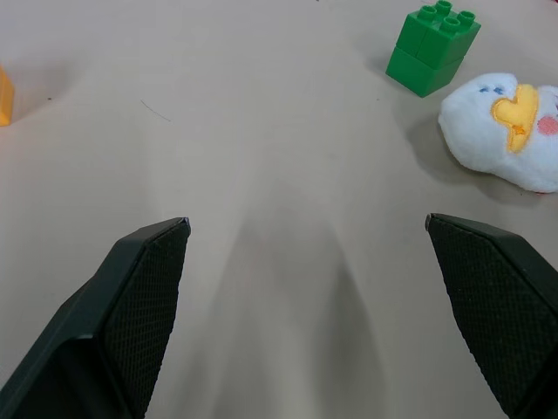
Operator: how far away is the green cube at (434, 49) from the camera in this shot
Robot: About 19.7cm.
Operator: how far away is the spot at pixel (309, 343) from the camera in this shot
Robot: About 12.4cm.
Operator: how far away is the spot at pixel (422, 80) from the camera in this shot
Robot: About 21.3cm.
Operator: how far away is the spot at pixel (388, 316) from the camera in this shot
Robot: About 13.0cm.
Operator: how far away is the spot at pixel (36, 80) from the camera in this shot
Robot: About 20.8cm.
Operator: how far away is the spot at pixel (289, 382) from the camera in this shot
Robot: About 11.6cm.
